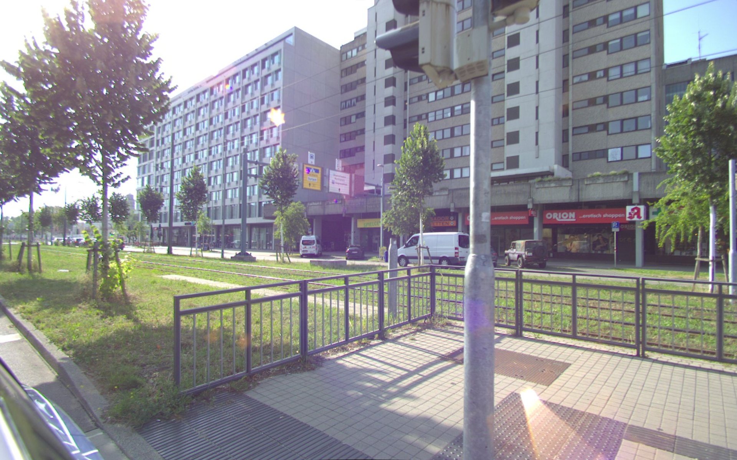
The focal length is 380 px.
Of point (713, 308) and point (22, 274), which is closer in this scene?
point (713, 308)

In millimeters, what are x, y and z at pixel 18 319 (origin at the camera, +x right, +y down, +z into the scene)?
(-5827, 1503, 6475)

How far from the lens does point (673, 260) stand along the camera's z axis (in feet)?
102

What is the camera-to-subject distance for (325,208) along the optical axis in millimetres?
48604

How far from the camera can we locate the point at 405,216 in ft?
112

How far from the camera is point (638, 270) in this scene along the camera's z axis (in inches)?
1029

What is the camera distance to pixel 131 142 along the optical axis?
8582 mm

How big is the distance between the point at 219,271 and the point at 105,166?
32.8ft

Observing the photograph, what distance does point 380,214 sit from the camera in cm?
4268

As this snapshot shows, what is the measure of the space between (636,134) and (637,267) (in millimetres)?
16855

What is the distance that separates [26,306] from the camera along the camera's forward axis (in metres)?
7.52

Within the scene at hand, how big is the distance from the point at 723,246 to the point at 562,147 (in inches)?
696

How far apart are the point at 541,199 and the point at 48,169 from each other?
31419 mm

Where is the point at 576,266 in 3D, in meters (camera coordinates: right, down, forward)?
(16.68, 2.88, 29.85)

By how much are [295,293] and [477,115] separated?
877cm

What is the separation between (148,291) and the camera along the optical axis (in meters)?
9.98

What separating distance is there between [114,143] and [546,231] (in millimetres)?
37524

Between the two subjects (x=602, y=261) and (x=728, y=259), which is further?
(x=602, y=261)

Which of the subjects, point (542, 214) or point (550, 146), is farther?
point (550, 146)

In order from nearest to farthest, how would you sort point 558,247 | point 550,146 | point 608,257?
point 608,257 → point 558,247 → point 550,146

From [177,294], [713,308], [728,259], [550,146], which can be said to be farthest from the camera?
[550,146]

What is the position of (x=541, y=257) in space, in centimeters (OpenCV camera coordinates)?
(1230, 189, 2635)

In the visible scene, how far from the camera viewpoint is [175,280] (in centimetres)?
1355
